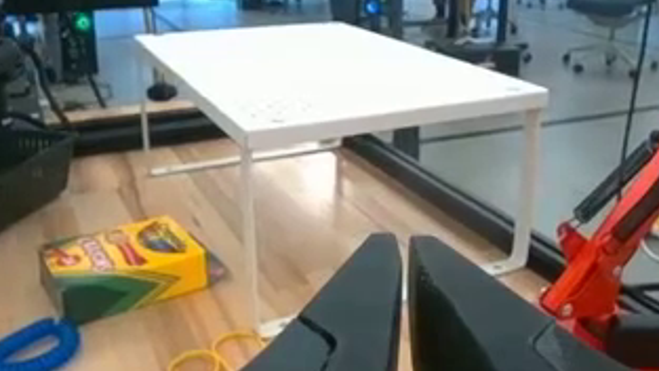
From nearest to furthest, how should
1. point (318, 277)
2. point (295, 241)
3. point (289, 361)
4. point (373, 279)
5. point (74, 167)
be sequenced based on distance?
point (289, 361) < point (373, 279) < point (318, 277) < point (295, 241) < point (74, 167)

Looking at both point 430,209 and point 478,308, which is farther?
point 430,209

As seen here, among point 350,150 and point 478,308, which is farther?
point 350,150

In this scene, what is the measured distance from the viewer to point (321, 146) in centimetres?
76.0

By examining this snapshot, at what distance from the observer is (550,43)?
4286mm

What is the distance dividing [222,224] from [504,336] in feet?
1.71

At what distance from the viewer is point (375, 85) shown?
0.47 metres

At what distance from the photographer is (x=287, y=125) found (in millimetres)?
385

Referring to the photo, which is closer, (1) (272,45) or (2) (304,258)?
(2) (304,258)

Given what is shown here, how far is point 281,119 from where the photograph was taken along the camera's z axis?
1.293 feet

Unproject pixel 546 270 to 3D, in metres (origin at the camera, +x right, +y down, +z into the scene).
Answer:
(0.158, 0.062, 0.496)

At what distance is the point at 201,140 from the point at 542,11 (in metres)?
4.18

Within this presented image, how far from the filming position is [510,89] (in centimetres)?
45.8

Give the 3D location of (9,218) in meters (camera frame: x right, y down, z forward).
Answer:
(-0.262, 0.026, 0.569)

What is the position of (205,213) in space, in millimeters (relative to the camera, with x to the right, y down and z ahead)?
(-107, 24, 599)

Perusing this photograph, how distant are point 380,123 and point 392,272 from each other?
322 millimetres

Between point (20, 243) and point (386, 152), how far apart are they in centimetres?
34.5

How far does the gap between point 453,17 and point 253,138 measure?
3809mm

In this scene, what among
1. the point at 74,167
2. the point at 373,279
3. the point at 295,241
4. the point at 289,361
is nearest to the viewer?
the point at 289,361

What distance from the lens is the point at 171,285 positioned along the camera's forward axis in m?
0.47

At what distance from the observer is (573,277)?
34.5 cm

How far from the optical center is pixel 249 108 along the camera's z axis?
0.41m

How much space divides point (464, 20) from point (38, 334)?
3.84 metres
